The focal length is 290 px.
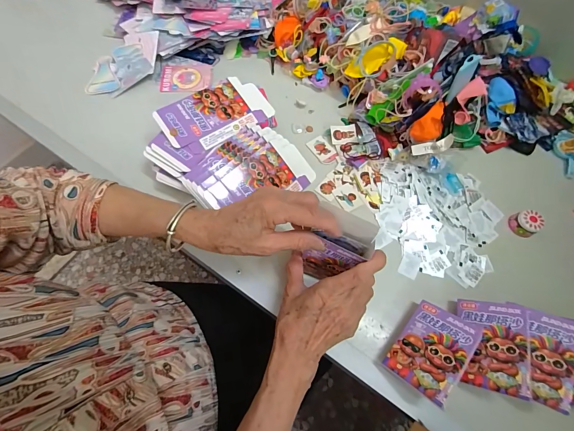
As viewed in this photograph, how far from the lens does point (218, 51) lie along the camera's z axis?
54.3 centimetres

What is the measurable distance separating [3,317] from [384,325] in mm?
362

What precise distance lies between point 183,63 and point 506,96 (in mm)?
543

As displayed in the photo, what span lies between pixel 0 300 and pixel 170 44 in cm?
47.2

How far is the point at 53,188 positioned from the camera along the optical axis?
0.969 ft

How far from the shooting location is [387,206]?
419mm

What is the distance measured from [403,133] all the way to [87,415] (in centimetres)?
49.6

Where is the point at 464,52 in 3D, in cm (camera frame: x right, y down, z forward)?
(23.4, -21.4, 38.7)

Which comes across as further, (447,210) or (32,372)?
(447,210)

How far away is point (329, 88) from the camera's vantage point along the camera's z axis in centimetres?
51.5

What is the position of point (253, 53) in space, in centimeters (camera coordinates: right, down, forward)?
(-6.3, -30.0, 54.4)

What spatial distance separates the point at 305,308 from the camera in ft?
0.993

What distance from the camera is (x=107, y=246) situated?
41.01 inches

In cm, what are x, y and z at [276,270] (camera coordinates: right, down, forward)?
(-1.3, 7.1, 38.3)

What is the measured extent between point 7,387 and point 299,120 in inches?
17.64

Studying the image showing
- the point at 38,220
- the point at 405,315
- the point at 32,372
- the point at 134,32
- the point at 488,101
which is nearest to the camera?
the point at 32,372

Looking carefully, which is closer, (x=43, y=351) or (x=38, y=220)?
(x=43, y=351)

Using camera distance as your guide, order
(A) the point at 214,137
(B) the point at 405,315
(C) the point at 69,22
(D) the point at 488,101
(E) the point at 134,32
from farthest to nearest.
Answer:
1. (C) the point at 69,22
2. (E) the point at 134,32
3. (D) the point at 488,101
4. (A) the point at 214,137
5. (B) the point at 405,315

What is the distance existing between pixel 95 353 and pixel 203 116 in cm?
30.3

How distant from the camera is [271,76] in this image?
20.81 inches

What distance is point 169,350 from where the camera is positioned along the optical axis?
35.7cm

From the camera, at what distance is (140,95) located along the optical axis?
1.637 feet

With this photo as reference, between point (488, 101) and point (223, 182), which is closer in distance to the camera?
point (223, 182)
